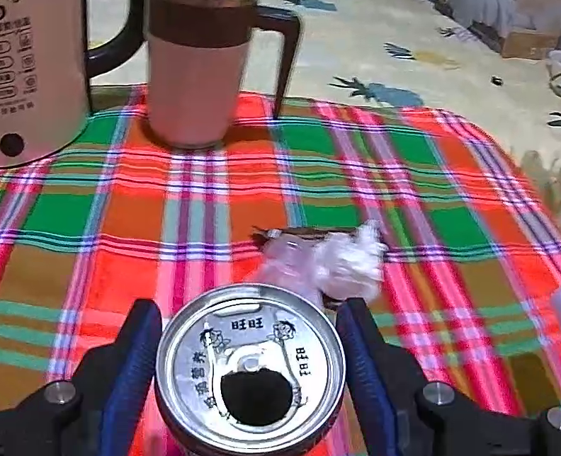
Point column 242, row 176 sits 32 centimeters from the camera.
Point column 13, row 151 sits 28 centimeters from the camera.
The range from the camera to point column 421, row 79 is 77 centimeters.
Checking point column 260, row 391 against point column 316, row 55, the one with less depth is point column 260, row 391.
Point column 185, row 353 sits 10 centimeters from the camera.
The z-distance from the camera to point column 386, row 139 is 40 centimeters.
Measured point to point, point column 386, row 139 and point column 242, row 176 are 16 centimeters apart.
